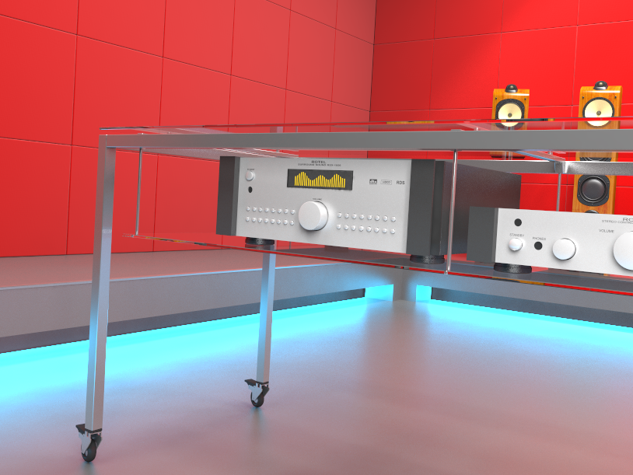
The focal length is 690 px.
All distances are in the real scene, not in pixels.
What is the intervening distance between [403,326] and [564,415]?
1.31 m

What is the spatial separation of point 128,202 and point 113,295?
1.09 m

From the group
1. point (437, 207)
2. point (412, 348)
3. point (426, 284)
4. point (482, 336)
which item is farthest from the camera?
point (426, 284)

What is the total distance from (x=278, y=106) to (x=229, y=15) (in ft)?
2.13

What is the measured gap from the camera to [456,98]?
15.5 feet

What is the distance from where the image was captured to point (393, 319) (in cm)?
339

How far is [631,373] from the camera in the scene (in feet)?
8.18

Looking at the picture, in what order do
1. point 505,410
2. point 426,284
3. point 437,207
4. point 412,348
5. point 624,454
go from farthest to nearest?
point 426,284 > point 412,348 > point 505,410 > point 624,454 > point 437,207

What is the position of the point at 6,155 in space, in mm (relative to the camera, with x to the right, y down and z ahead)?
(-1295, -346, 2925)

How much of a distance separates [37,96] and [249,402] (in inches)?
72.2

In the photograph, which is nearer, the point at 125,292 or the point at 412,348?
the point at 125,292

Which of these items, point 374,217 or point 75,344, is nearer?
point 374,217

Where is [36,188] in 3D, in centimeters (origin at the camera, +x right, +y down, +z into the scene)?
(-122, -21, 304)

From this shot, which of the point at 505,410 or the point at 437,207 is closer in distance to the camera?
the point at 437,207

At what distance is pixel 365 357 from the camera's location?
8.35 ft

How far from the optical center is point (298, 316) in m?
3.36

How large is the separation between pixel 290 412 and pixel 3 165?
5.92 feet

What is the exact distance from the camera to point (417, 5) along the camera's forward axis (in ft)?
16.1

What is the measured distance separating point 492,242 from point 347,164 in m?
0.28

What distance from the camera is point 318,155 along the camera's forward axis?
4670mm

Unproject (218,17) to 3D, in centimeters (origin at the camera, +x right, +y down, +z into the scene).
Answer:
(-54, -123, 383)

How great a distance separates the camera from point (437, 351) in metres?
2.72

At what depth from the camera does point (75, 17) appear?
10.3ft
